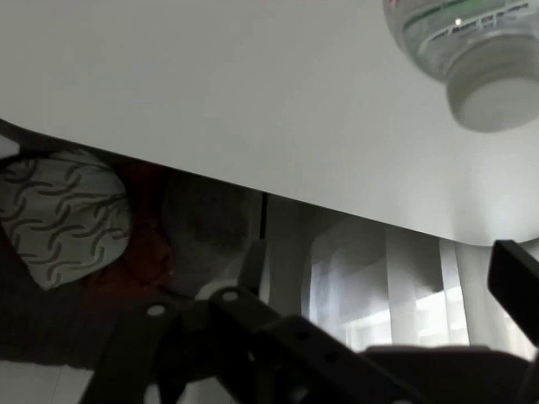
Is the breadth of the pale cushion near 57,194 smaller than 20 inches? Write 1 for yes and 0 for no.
1
